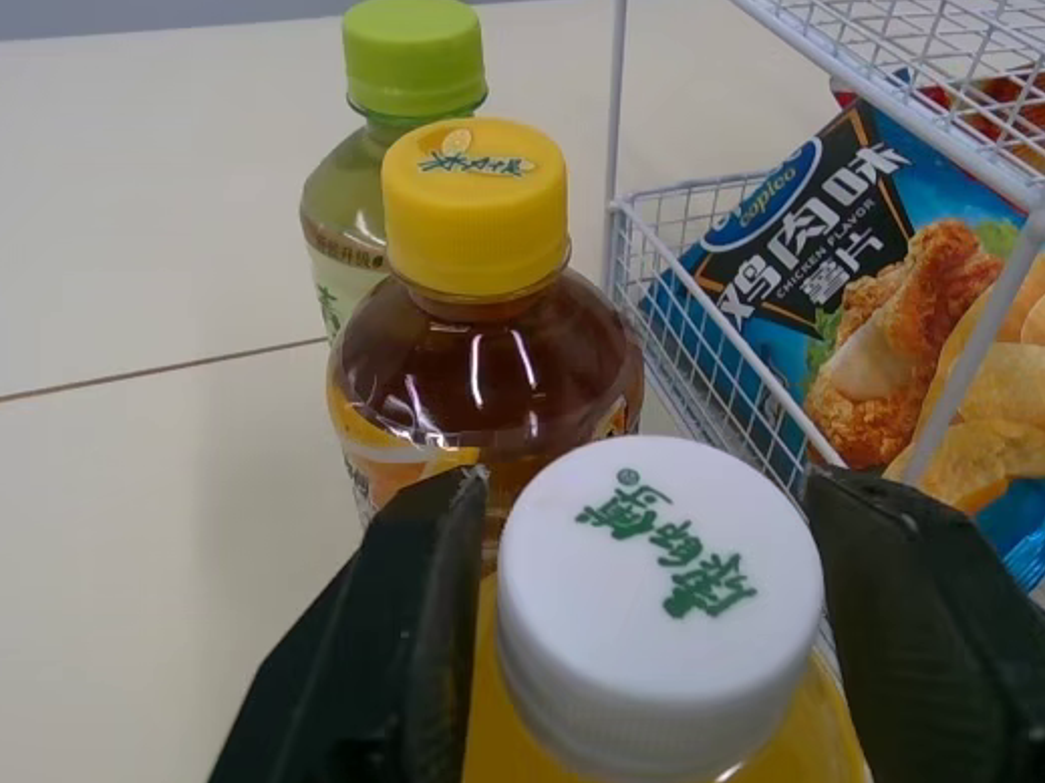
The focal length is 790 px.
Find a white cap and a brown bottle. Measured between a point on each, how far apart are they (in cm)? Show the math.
White cap: pixel (661, 576), depth: about 7.9 cm
Brown bottle: pixel (486, 355), depth: about 13.7 cm
Offset across the image: about 3.6 cm
Depth offset = 13.7 - 7.9 = 5.8 cm
Total distance = sqrt(offset across the image^2 + depth offset^2) = sqrt(3.6^2 + 5.8^2) = 6.8 cm
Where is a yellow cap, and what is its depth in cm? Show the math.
Location: (472, 188)
Edges: (385, 208), (566, 208)
Apparent size = 566 - 385 = 181 px
Real size: about 2.8 cm
Distance from the camera = focal length * real size / apparent size = 790 * 2.8 / 181 = 12.2 cm
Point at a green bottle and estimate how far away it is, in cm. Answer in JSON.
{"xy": [413, 51], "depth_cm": 15.9}
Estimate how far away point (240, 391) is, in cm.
30.5
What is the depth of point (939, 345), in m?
0.207
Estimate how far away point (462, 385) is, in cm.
13.7
